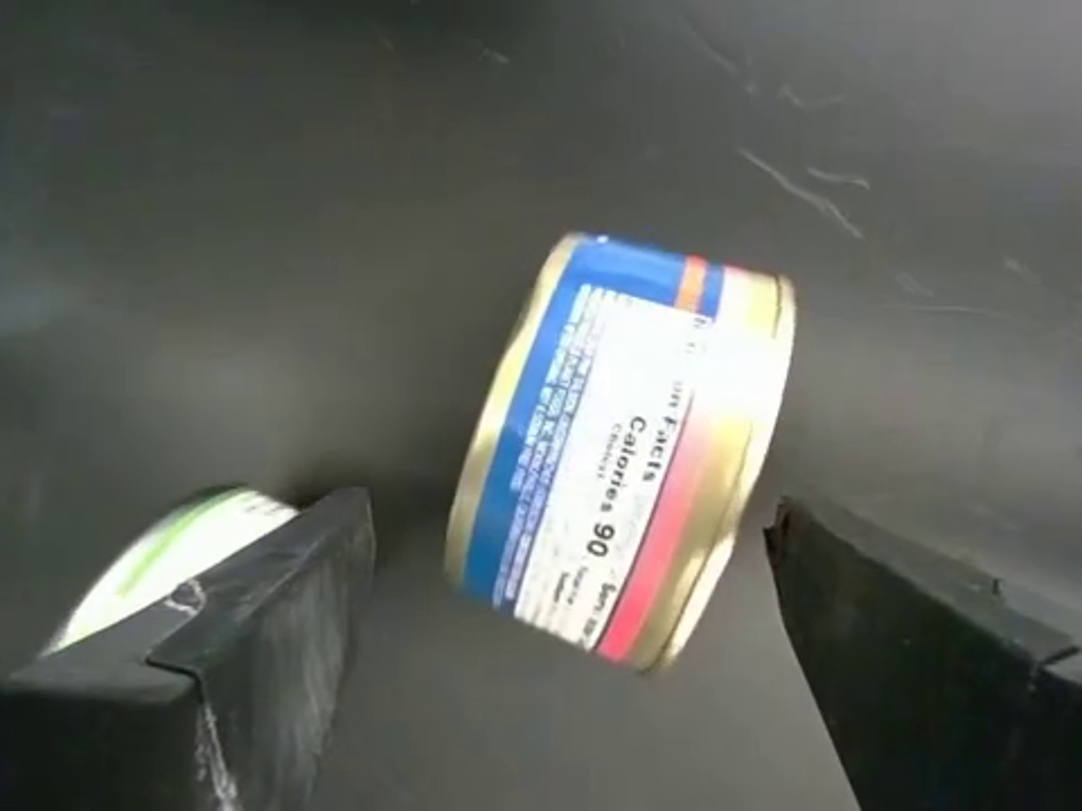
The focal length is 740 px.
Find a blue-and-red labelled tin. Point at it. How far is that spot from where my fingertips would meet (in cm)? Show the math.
Where the fingertips would meet: pixel (586, 524), depth ≈ 10.9 cm
Blue-and-red labelled tin: pixel (632, 408), depth ≈ 11.7 cm
Forward = object depth − fingertip depth = 11.7 − 10.9 = 0.8 cm
Right of the fingertips ≈ 0.8 cm
Down from the fingertips ≈ -1.7 cm
Distance = √(forward² + right² + down²) = √(0.8² + 0.8² + (-1.7)²) = 2.0 cm
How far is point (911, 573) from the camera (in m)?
0.076
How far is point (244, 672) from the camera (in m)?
0.064
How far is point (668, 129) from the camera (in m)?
0.196
